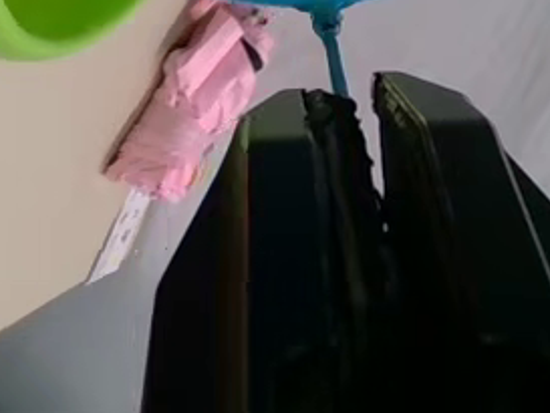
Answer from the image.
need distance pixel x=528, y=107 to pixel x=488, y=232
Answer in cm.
61.2 cm
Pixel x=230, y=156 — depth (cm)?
7.6 cm
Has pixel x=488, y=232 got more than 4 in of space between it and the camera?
no
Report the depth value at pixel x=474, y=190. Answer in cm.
6.8 cm
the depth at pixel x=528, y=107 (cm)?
64.1 cm
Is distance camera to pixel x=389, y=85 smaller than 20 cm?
yes
